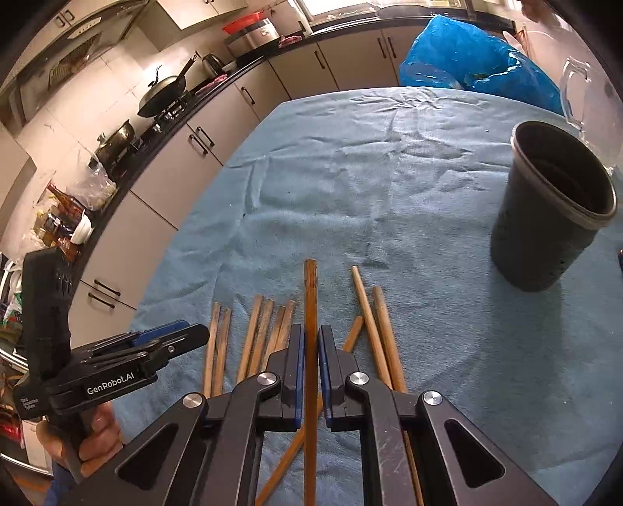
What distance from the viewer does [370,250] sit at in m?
0.20

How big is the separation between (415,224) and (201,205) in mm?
321

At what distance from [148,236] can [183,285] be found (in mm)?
738

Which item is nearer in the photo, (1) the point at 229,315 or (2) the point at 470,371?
(2) the point at 470,371

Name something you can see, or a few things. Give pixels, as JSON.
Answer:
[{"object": "tall dark cylindrical holder", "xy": [545, 217]}, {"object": "blue plastic bag", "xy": [467, 58]}]

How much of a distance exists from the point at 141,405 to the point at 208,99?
1.21 meters

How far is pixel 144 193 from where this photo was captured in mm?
752

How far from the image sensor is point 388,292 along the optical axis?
0.18 m

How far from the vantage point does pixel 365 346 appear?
0.17 m

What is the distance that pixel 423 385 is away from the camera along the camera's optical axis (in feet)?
0.44

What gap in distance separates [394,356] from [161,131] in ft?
4.06

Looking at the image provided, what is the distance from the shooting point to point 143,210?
30.26 inches

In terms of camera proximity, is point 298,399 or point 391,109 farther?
point 391,109

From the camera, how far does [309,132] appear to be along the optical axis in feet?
1.10

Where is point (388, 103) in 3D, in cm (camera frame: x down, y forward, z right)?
(-27.0, 30.3, 13.1)

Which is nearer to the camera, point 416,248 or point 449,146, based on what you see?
point 416,248

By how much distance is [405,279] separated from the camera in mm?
176

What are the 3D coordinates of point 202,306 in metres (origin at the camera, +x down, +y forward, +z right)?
(0.042, 0.249, -0.117)
